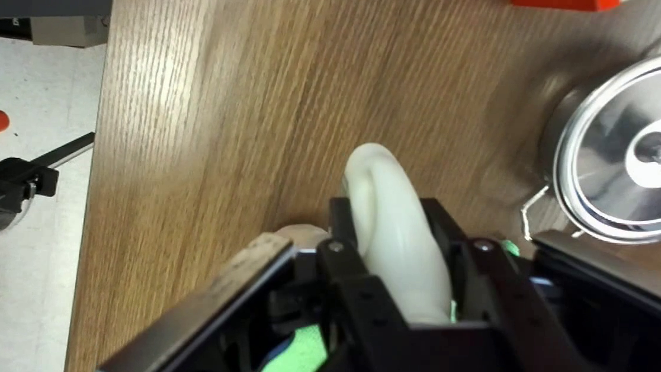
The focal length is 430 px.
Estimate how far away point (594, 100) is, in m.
0.212
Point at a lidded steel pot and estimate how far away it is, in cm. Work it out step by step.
Pixel: (618, 167)
Edge pixels: (608, 77), (608, 241)
Size in the image = 241 - 77 = 164 px
True size: about 8.7 cm
Distance = focal length * true size / size in the image = 430 * 8.7 / 164 = 22.8 cm
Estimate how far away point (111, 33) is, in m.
0.233
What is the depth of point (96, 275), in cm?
28.5
